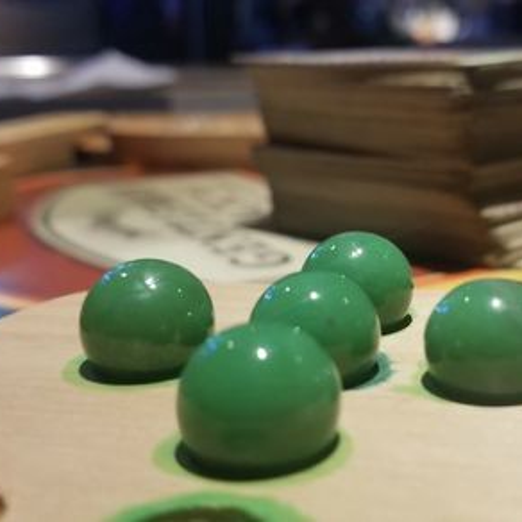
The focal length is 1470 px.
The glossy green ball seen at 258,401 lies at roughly 14.1 cm from the camera.
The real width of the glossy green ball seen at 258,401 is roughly 1.6 cm.
